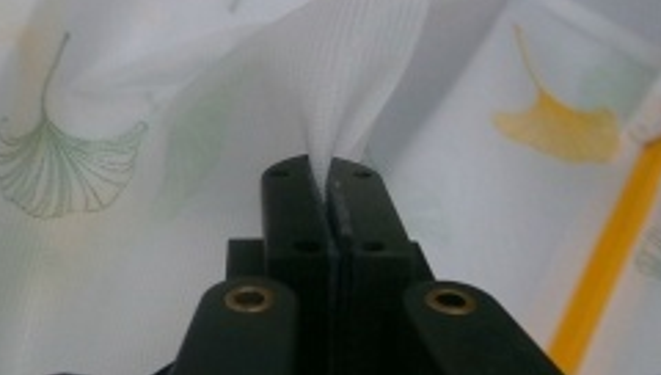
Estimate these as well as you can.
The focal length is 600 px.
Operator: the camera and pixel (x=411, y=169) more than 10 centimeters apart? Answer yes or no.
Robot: yes
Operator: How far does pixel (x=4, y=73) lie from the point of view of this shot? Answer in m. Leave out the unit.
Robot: 0.182
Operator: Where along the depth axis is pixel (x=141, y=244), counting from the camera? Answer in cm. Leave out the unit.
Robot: 16.0
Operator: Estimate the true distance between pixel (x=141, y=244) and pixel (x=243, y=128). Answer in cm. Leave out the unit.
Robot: 4.5
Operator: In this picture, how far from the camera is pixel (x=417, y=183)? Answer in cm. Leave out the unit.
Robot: 19.5
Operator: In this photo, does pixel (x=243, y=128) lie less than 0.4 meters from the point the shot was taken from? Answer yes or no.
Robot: yes
